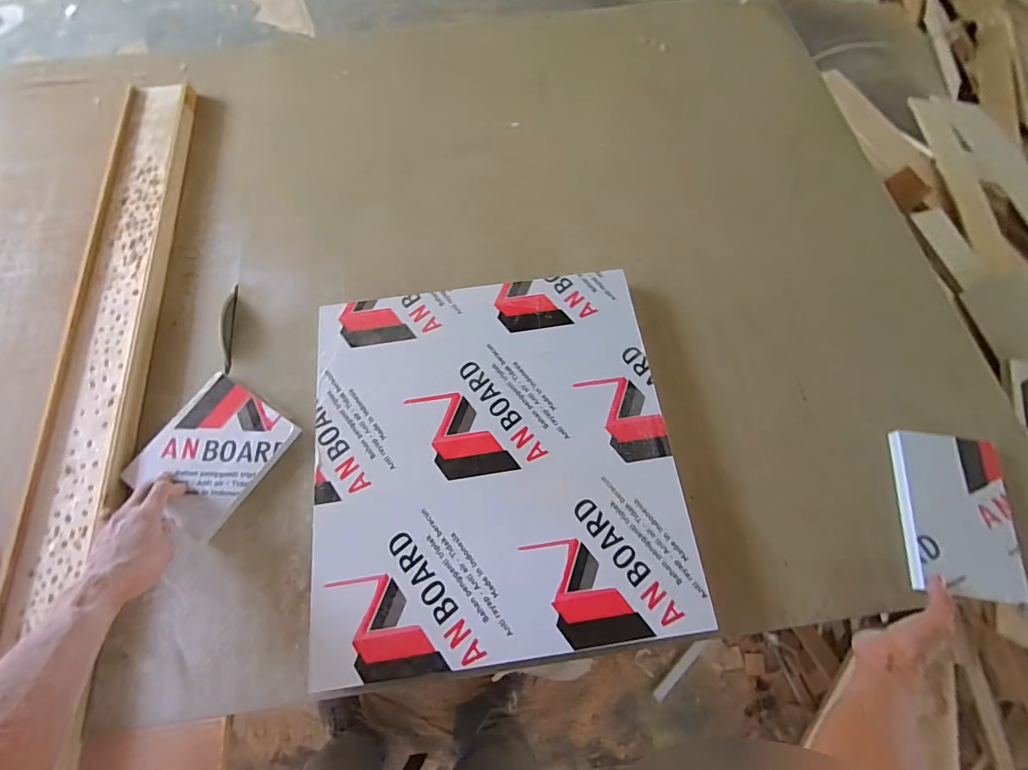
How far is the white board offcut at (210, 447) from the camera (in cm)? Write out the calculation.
Endpoints: (275, 409), (177, 525)
Actual size: about 20.9 cm
Size in the image = sqrt((275 - 177)^2 + (525 - 409)^2) = 152 px
Focal length: about 440 px
Depth = focal length * actual size / size in the image = 440 * 20.9 / 152 = 60.5 cm
